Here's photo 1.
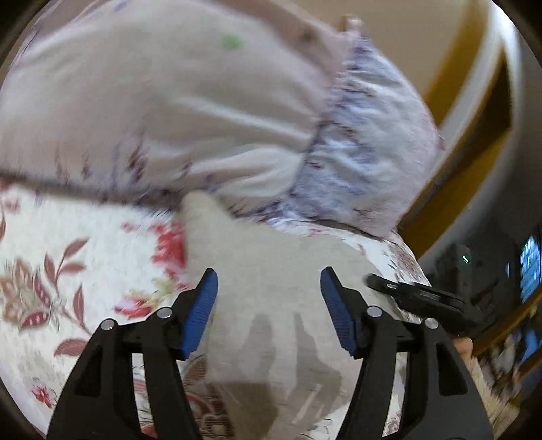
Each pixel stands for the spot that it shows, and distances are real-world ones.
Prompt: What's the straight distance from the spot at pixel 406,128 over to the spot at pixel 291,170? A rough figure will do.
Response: 286 millimetres

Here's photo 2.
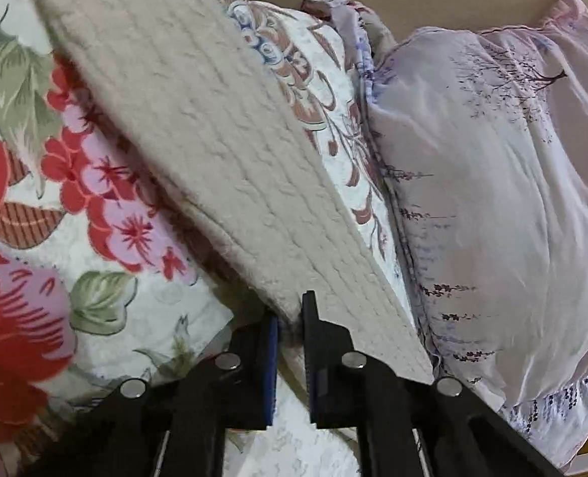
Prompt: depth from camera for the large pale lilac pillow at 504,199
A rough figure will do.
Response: 217 millimetres

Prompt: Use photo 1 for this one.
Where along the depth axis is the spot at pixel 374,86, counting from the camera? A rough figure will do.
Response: 290 millimetres

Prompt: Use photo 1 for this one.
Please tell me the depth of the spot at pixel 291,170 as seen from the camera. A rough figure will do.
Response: 300 millimetres

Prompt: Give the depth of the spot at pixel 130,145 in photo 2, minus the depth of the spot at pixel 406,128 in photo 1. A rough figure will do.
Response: -252 millimetres

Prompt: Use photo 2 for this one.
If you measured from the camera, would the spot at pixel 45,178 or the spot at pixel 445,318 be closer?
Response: the spot at pixel 45,178

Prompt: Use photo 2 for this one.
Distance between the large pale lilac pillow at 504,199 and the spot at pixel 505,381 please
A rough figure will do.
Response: 260 millimetres

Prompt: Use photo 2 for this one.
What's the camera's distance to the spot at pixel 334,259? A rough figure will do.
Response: 166 millimetres

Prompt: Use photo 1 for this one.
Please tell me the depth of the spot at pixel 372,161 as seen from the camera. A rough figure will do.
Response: 354 millimetres

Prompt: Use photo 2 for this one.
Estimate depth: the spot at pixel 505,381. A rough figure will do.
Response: 305 millimetres

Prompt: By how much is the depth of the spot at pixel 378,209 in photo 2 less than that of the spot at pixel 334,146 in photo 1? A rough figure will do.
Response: 80 millimetres

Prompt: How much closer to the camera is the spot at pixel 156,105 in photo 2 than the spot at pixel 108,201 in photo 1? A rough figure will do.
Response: 107 millimetres

